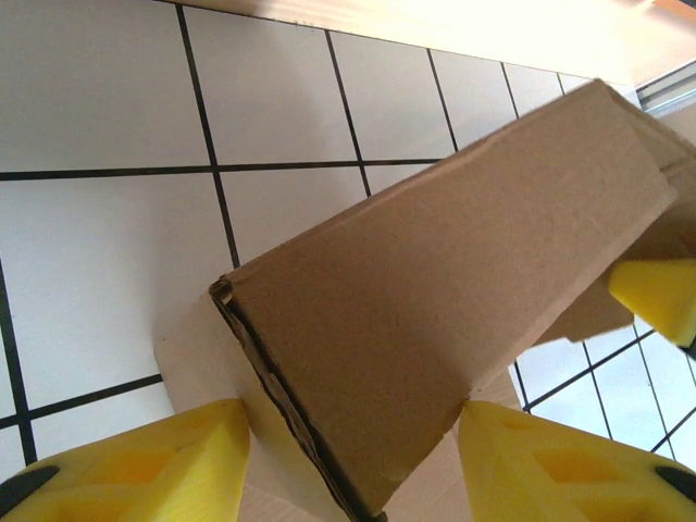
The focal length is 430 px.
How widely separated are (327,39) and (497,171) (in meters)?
0.231

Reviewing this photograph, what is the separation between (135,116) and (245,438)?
0.187m

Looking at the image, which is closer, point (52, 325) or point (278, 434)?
point (278, 434)

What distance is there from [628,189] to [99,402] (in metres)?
0.218

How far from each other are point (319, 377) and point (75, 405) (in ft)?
0.491

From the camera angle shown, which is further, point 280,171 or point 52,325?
point 280,171

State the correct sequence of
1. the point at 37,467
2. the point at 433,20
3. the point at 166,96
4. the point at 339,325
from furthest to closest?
the point at 433,20
the point at 166,96
the point at 339,325
the point at 37,467

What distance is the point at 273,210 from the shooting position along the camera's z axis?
9.72 inches

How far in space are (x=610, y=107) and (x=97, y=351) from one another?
22.2 centimetres

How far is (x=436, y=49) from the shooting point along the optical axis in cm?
36.0

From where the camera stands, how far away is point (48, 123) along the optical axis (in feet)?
0.637

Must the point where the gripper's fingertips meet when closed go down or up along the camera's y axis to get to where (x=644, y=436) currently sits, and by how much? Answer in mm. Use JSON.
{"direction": "down", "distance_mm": 133}

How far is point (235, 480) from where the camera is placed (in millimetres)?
85

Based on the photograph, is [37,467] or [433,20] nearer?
[37,467]

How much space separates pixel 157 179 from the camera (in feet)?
0.706

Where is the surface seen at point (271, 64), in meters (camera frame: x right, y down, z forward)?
(-0.046, -0.123, 0.266)

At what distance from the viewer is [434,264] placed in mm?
97

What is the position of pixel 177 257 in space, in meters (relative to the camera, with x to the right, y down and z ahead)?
(-0.084, -0.003, 0.213)

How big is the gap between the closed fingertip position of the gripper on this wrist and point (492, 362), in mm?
33

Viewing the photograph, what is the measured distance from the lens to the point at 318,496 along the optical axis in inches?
3.36

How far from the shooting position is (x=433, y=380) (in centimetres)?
9.1

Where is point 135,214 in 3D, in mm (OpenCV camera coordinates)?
(-102, -23, 207)

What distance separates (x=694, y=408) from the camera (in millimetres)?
477

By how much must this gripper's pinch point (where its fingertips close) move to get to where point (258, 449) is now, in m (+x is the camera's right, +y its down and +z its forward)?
(-0.023, 0.011, 0.009)

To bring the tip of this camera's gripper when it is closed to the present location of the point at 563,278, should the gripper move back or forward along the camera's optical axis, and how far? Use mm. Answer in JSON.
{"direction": "forward", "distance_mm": 18}

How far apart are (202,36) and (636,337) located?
0.478 metres

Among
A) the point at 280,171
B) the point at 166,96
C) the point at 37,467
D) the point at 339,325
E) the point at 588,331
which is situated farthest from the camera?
the point at 280,171
